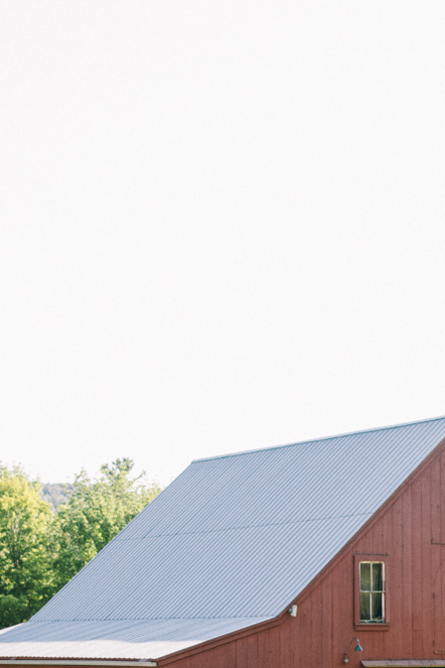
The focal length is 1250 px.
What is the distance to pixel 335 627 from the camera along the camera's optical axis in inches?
1057

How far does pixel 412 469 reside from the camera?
1139 inches

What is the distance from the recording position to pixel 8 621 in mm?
51983

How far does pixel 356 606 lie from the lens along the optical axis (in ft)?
89.2

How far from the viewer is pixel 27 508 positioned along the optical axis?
232ft

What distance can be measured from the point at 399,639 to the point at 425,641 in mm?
810

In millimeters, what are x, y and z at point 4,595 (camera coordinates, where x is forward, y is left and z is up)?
(53501, 9304, -11188)

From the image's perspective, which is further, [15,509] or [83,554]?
[15,509]

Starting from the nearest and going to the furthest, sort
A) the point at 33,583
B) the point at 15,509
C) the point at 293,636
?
the point at 293,636 < the point at 33,583 < the point at 15,509

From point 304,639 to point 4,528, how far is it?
136 ft

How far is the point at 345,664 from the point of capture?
26.8 metres

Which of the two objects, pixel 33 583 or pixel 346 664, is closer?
pixel 346 664

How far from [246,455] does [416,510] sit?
8.98m

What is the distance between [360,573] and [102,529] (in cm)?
2994

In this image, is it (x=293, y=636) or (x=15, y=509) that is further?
(x=15, y=509)

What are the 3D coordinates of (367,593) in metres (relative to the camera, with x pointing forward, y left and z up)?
(27.57, -3.23, -5.77)

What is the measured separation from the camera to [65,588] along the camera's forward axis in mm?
38117

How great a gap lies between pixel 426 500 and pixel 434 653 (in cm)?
349

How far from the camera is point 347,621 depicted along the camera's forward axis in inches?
1064

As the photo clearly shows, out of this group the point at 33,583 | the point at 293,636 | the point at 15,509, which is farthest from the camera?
the point at 15,509

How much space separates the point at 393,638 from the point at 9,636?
13.1m

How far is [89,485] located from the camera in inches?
2560

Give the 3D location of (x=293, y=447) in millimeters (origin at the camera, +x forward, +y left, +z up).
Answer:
(34784, -1977, -3173)
